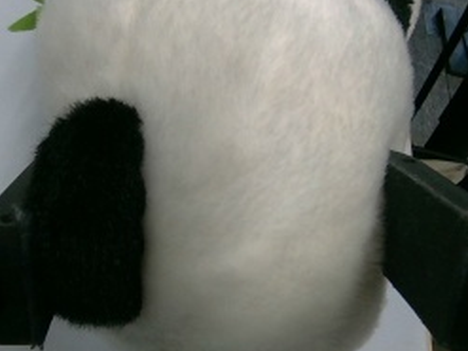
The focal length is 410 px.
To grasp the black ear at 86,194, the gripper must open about 2.0 centimeters.
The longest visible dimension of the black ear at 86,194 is 3.8 centimeters.
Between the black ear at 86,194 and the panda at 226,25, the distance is 3.6 centimeters.
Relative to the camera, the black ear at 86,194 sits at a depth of 6.8 centimeters.
